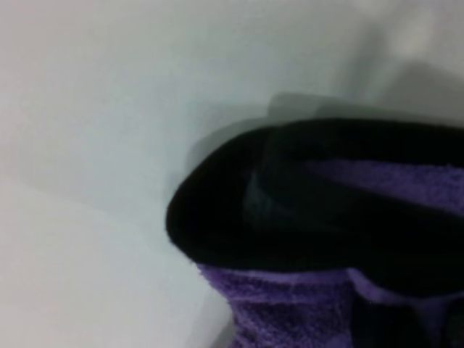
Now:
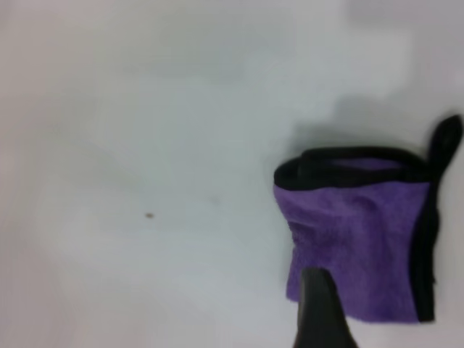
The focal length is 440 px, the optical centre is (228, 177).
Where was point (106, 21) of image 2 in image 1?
out of view
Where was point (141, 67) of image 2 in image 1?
out of view
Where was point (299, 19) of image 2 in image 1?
out of view
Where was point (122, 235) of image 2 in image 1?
out of view
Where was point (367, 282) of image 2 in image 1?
out of view
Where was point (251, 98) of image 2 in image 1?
out of view
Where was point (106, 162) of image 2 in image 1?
out of view
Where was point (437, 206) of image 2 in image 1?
out of view
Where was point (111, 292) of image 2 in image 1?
out of view
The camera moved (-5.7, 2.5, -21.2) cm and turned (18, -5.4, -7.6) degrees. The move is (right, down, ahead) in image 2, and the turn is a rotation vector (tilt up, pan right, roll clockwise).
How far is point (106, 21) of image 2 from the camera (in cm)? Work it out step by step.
Same point in image 1: out of view, so can't triangulate
Estimated depth ~ 31.0 cm
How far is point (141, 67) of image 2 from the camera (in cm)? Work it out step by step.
Same point in image 1: out of view, so can't triangulate
Estimated depth ~ 31.5 cm
